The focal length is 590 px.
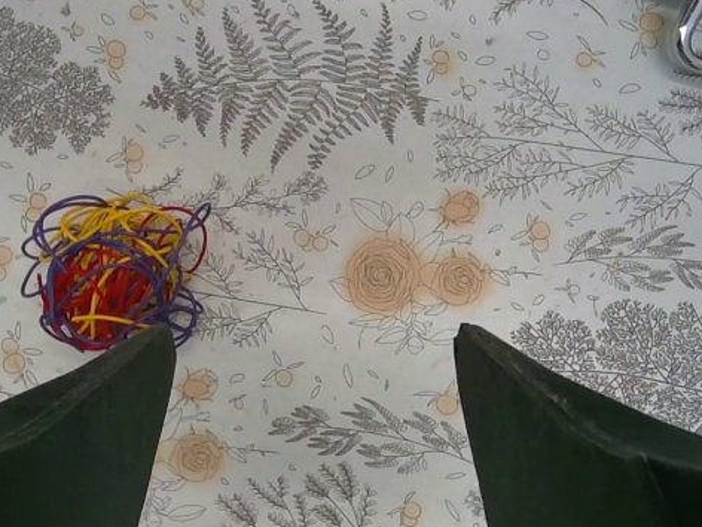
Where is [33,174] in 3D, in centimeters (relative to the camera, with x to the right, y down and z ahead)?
(-17.8, -5.0, 31.7)

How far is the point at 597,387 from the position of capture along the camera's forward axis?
320mm

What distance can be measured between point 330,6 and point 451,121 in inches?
3.65

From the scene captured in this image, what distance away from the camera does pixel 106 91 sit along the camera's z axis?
31.9cm

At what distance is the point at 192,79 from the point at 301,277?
12.6 cm

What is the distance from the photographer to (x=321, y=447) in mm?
316

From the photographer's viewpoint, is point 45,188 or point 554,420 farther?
point 45,188

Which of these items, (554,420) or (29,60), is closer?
(554,420)

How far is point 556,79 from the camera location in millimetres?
325

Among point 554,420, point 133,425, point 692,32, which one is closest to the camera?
point 554,420

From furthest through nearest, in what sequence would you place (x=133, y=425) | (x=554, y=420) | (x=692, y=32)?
(x=692, y=32) → (x=133, y=425) → (x=554, y=420)

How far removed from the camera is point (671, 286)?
323 millimetres

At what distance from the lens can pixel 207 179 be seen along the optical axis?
0.32 m

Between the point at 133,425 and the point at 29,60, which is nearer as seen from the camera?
the point at 133,425

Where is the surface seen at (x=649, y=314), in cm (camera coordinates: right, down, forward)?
(16.0, 2.8, 32.2)

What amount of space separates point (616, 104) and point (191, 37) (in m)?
0.24

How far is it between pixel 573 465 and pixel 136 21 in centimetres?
32.7

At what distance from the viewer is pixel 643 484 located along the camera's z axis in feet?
0.21

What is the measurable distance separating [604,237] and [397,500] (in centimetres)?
18.1

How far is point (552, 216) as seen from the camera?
32.3 cm

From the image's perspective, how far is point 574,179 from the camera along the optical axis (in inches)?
12.74

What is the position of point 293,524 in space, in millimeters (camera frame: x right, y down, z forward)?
(-31, 142, 315)

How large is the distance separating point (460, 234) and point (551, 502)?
0.783 feet
